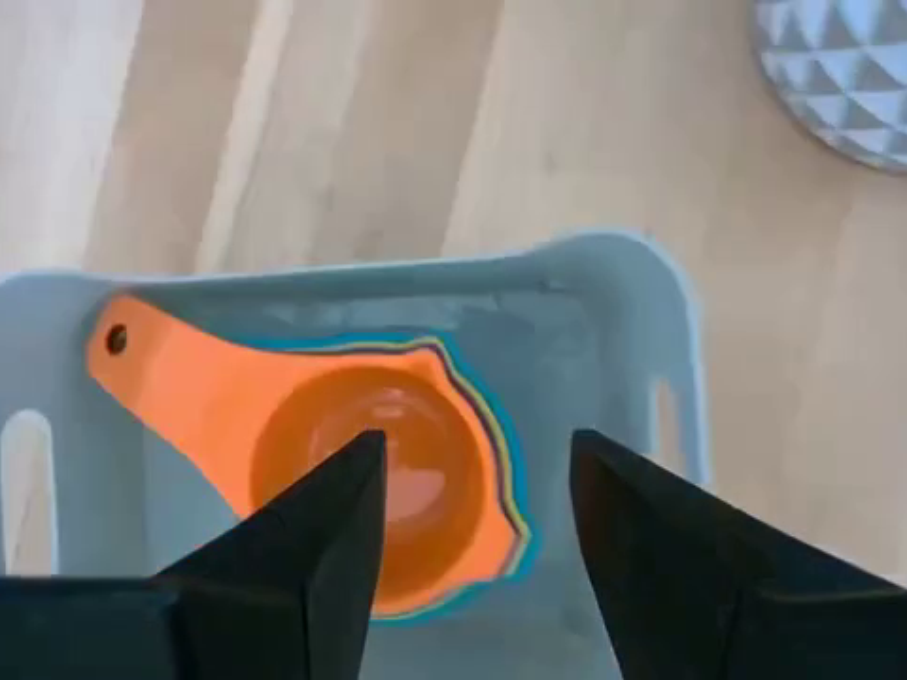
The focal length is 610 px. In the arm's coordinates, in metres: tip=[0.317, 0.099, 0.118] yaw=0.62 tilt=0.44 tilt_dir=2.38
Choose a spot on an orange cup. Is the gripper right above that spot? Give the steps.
Orange cup: pixel (424, 473)
Spot straight below the gripper: (475, 434)
Offset right in the picture ~ -0.015 m
Offset up in the picture ~ -0.012 m
Picture right, in the arm's axes = (cos(yaw), sin(yaw)) = (cos(0.62), sin(0.62)) = (0.814, 0.581)
Picture up, in the arm's axes = (-sin(yaw), cos(yaw)) = (-0.581, 0.814)
Move = offset right * picture right + offset up * picture up = -0.015 * (0.814, 0.581) + (-0.012) * (-0.581, 0.814) = (-0.005, -0.018) m
New position = tip + move = (0.317, 0.099) + (-0.005, -0.018) = (0.312, 0.081) m
Distance to move = sqrt((-0.005)**2 + (-0.018)**2) = 0.019 m
Lined up (within 0.02 m)? 0.019 < 0.02, so yes
